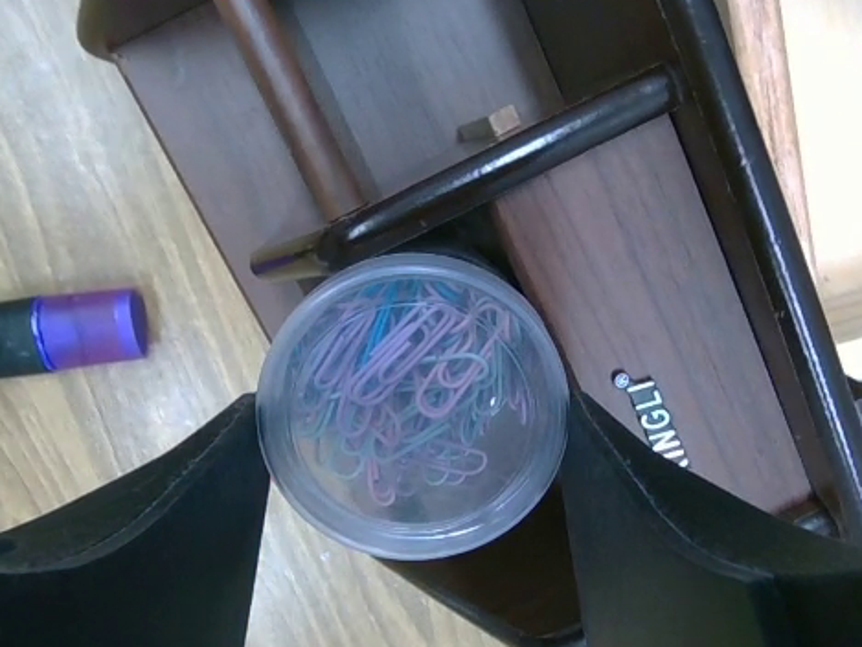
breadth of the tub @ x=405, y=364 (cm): 5.9
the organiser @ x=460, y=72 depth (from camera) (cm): 17.3
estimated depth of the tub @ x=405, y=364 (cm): 14.0
